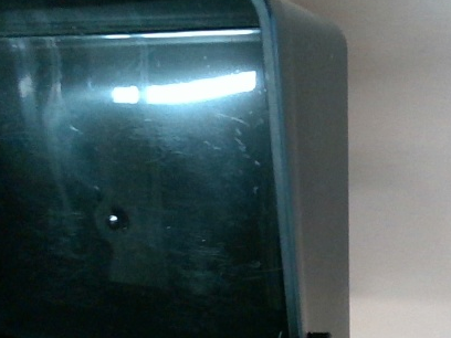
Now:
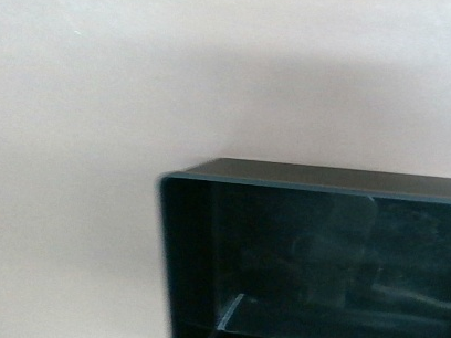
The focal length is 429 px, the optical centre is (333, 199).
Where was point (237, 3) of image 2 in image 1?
out of view
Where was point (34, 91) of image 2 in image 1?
out of view
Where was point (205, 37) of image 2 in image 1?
out of view
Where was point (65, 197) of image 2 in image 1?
out of view
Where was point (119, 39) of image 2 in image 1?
out of view
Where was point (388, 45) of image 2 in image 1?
out of view
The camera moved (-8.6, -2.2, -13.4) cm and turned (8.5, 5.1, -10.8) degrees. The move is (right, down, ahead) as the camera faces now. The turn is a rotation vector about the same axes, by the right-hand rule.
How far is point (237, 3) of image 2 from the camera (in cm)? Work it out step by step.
Same point in image 1: out of view, so can't triangulate
Depth by eye ≈ 41.6 cm
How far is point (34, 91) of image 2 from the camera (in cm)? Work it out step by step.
Same point in image 1: out of view, so can't triangulate
Depth by eye ≈ 47.3 cm
